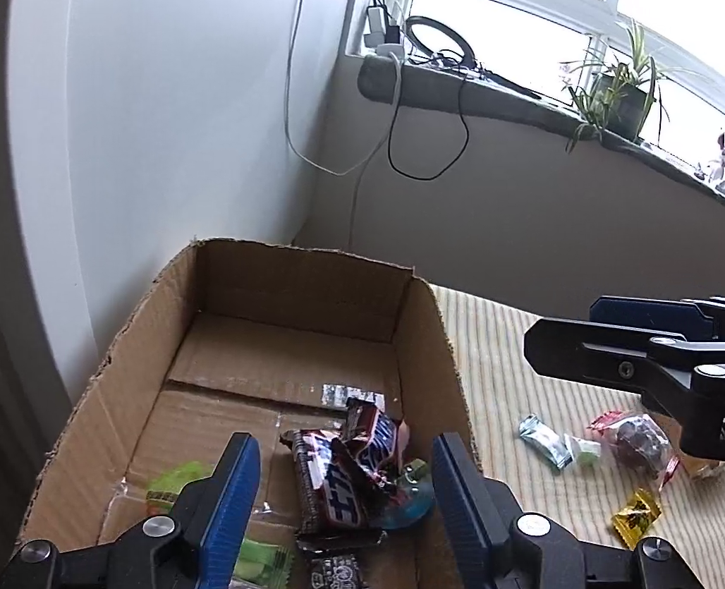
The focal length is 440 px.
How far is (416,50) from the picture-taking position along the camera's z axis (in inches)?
48.90

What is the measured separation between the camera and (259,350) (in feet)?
0.923

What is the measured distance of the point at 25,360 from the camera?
169 mm

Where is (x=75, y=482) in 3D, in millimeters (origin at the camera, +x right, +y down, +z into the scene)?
(-115, 73, 134)

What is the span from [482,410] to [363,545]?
145 millimetres

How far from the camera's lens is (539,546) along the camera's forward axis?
6.5 centimetres

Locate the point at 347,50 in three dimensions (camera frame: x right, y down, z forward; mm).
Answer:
(-22, -414, 653)

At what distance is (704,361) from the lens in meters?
0.090

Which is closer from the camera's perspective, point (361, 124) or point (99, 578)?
point (99, 578)

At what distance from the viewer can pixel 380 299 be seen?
307 millimetres

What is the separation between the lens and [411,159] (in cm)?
71.2

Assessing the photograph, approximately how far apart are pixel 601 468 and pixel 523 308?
0.580m

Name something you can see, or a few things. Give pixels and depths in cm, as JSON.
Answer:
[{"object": "small black-and-white packet", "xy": [342, 580], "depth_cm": 15.0}, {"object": "dark red bag", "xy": [637, 437], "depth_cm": 25.1}, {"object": "box", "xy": [429, 349], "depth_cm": 25.6}, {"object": "blue jelly cup", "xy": [411, 494], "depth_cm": 18.8}, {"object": "plant", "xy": [616, 92], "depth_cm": 60.2}]

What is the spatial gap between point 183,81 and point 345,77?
1.603 feet

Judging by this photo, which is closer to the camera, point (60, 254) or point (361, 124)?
point (60, 254)

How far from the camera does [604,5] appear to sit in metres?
1.038

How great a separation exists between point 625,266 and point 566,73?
1.277 feet

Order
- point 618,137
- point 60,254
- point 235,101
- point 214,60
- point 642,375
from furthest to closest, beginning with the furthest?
point 618,137 → point 235,101 → point 214,60 → point 60,254 → point 642,375
